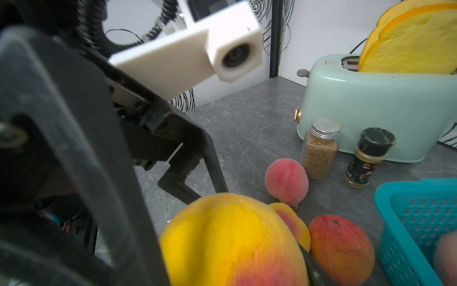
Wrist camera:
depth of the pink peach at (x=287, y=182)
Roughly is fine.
Roughly 26 centimeters.

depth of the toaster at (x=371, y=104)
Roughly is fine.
Roughly 27 centimeters.

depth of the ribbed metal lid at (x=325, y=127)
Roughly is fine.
Roughly 26 centimeters.

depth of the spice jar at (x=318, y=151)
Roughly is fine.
Roughly 28 centimeters.

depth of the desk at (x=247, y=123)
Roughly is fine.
Roughly 50 centimeters.

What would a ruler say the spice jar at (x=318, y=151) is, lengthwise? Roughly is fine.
I'd put the spice jar at (x=318, y=151) at 12 centimeters.

